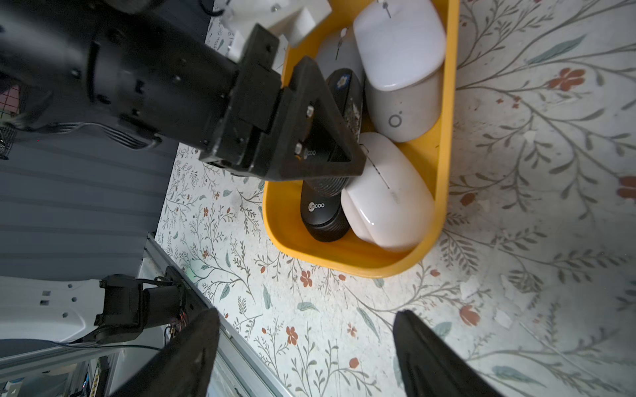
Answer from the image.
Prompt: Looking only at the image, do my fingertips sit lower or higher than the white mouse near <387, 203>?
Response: Lower.

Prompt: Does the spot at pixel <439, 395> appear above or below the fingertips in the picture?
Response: Below.

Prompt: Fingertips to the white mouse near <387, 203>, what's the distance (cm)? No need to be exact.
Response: 11 cm.

